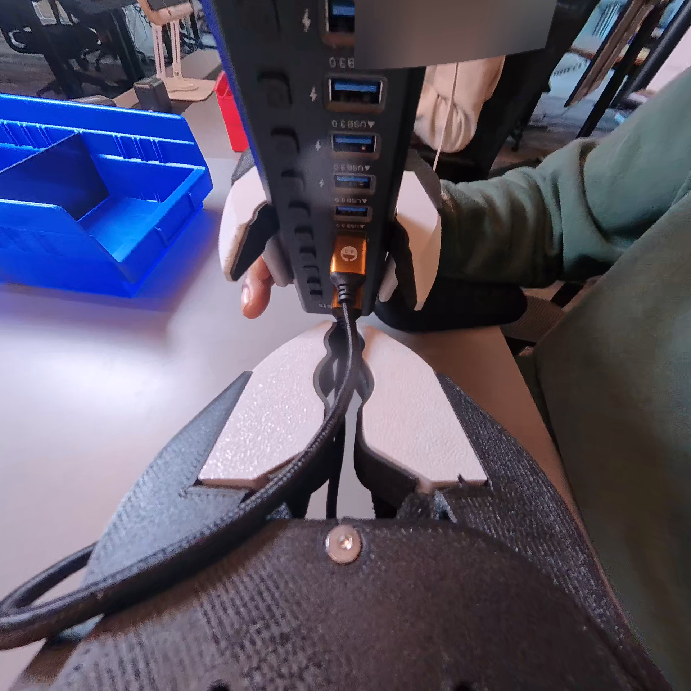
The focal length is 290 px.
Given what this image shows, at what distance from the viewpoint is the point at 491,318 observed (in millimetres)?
306

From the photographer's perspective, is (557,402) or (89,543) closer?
(89,543)

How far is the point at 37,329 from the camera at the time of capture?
0.265m

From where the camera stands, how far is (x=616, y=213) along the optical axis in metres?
0.259

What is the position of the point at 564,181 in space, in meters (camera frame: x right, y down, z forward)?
(0.217, -0.163, 0.287)

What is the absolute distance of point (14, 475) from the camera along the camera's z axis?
0.634 feet

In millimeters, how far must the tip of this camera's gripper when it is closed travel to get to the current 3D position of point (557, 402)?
213

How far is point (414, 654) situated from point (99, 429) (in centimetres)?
26.2

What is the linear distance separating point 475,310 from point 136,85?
0.904m

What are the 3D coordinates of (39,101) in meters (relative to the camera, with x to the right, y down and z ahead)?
(-0.354, -0.282, 0.335)

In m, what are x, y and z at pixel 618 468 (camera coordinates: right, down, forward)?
(0.179, 0.081, 0.190)

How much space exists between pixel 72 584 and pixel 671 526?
1.105ft

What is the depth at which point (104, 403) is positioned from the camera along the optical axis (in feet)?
0.750

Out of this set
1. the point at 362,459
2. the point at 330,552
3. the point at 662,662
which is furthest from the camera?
the point at 662,662

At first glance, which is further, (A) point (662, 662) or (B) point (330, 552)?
(A) point (662, 662)

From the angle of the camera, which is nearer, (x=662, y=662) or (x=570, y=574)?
(x=570, y=574)

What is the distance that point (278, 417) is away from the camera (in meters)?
0.079

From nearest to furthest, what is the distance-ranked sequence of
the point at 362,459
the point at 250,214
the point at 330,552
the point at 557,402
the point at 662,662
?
the point at 330,552 → the point at 362,459 → the point at 250,214 → the point at 662,662 → the point at 557,402

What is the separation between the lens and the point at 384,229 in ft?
0.419

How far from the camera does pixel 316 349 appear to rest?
10.6 cm

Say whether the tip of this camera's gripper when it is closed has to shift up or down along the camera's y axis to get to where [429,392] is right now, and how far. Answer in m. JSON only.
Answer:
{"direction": "down", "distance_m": 0.023}

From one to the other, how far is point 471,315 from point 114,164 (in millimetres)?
478

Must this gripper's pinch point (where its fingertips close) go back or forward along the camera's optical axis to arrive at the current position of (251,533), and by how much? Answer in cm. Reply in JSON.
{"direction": "back", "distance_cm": 9.3}

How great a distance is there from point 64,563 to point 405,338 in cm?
26.5

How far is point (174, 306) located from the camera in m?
0.296

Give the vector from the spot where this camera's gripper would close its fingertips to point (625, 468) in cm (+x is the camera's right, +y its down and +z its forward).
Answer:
(18.0, 8.8, 4.2)

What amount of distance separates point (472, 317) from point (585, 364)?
0.334 ft
